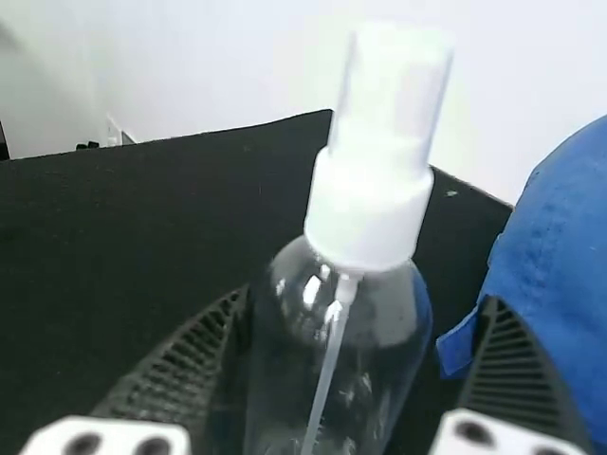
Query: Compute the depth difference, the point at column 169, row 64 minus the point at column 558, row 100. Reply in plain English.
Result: by 37.9 cm
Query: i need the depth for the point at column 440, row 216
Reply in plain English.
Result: 36.0 cm.
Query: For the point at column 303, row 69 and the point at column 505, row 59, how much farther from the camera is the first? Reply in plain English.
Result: Roughly 15.9 cm farther from the camera.
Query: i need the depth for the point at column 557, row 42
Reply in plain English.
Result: 32.7 cm.
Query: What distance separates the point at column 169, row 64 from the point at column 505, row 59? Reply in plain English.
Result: Around 54.3 cm, point to point.
